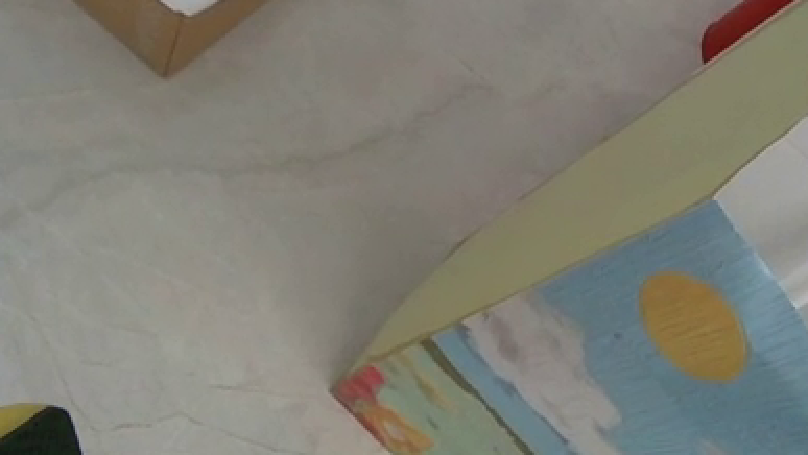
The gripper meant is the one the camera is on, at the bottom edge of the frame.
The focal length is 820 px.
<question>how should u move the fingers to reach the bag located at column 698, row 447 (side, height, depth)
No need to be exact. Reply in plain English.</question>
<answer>6 cm to the right, 10 cm down and 9 cm forward, relative to the hand.</answer>
